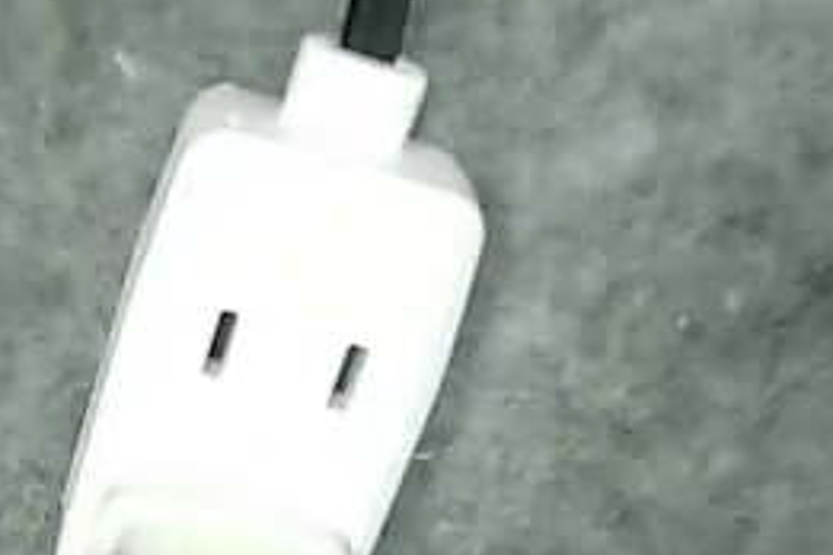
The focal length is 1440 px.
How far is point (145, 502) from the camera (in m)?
0.128
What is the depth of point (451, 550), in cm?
16.1
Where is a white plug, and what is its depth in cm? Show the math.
Pixel: (301, 279)
Opposite edges: (97, 385), (396, 485)
Apparent size = √((396 - 97)² + (485 - 385)²) = 315 px
Real size ≈ 2.9 cm
Distance = focal length × real size / apparent size = 1440 × 2.9 / 315 = 13.3 cm
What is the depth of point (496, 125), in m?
0.139
